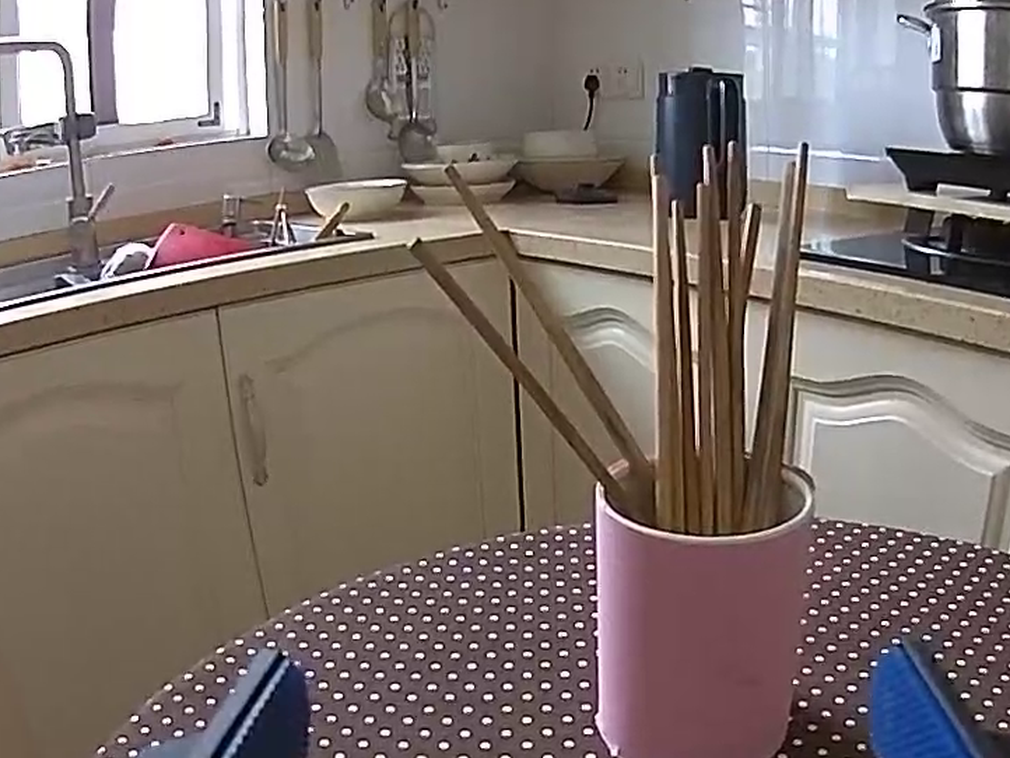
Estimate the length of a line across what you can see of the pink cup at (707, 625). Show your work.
True span ≈ 7.7 cm
Endpoints: (598, 625), (800, 625)
Span in the image = 800 − 598 = 202 px
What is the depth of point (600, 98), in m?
1.795
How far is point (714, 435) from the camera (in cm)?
34.7
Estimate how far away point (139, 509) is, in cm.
92.3
